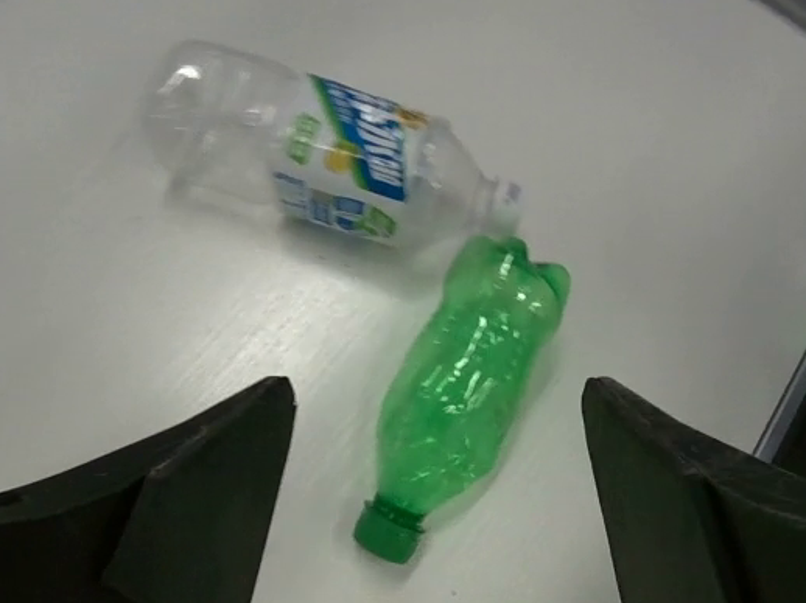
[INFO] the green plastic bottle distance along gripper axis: 7.1 cm
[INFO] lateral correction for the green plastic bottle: Right 0.5 cm
